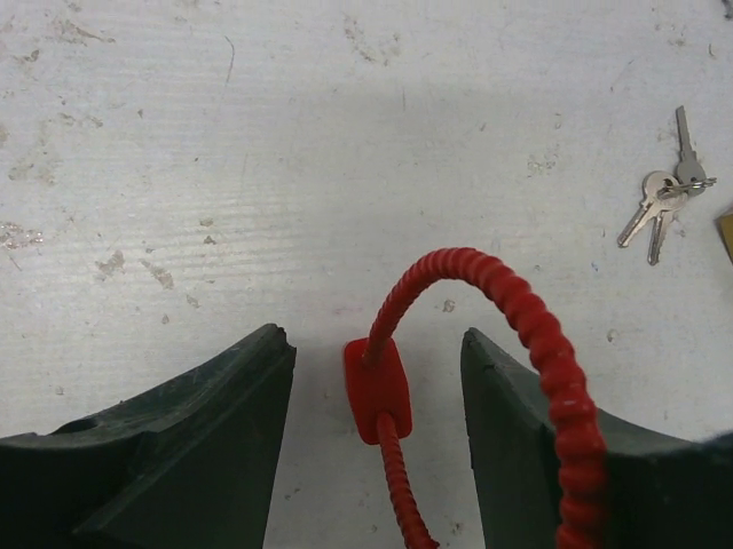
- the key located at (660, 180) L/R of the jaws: right
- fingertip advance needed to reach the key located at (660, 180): 0.101 m
